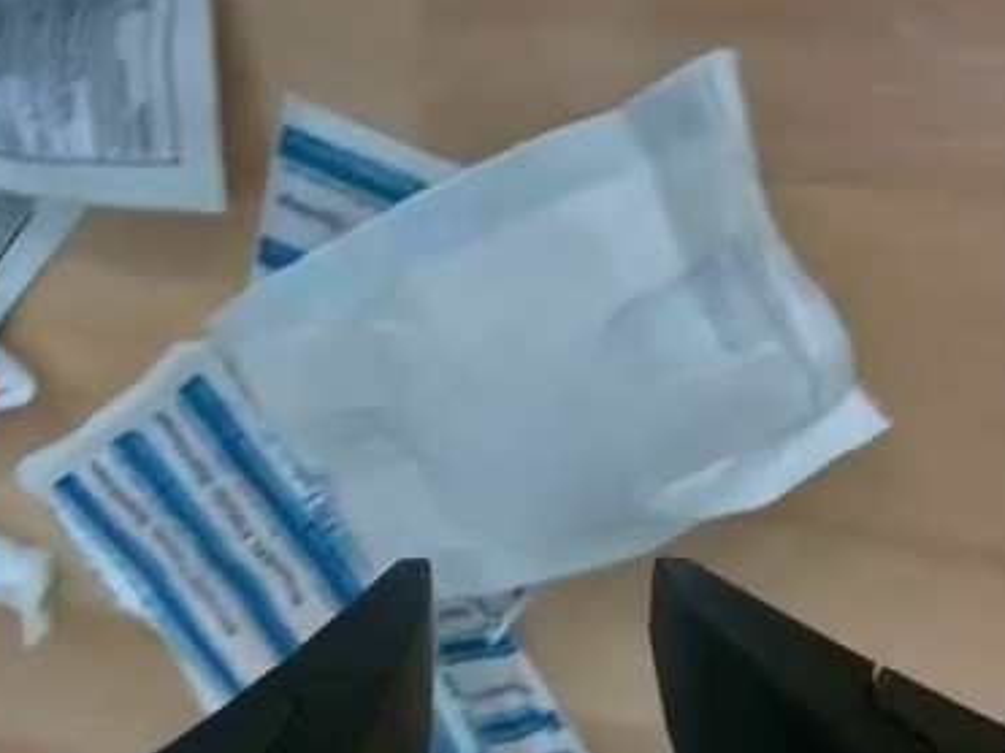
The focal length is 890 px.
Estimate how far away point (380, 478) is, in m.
0.14
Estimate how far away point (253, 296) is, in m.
0.13
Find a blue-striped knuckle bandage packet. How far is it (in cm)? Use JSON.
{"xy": [207, 532], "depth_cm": 15.3}
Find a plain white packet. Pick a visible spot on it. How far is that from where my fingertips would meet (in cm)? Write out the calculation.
Where the fingertips would meet: pixel (563, 611), depth ≈ 10.9 cm
Plain white packet: pixel (545, 361), depth ≈ 12.0 cm
Forward = object depth - fingertip depth = 12.0 - 10.9 = 1.1 cm
Right of the fingertips ≈ -0.1 cm
Down from the fingertips ≈ -3.2 cm
Straight-line distance = √(forward² + right² + down²) = √(1.1² + (-0.1)² + (-3.2)²) = 3.4 cm
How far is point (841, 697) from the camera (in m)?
0.07
